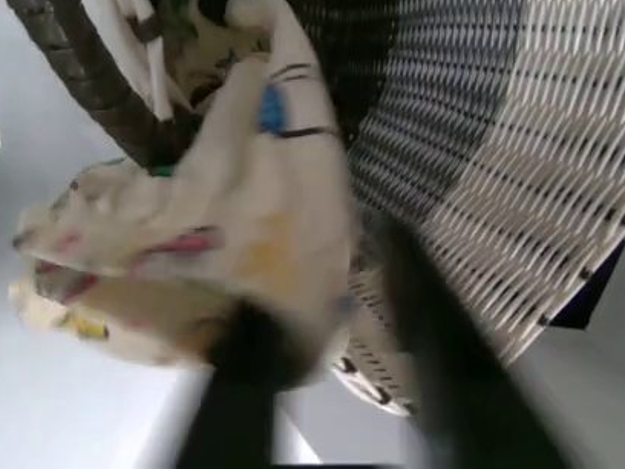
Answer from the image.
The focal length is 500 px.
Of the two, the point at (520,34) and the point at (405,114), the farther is the point at (405,114).
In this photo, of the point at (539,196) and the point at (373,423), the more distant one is the point at (373,423).
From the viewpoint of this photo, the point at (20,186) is 54.7 centimeters away.
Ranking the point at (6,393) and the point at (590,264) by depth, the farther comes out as the point at (6,393).
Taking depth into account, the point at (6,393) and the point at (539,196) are 66.2 centimeters apart.
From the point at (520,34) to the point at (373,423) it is 38.9 centimeters.
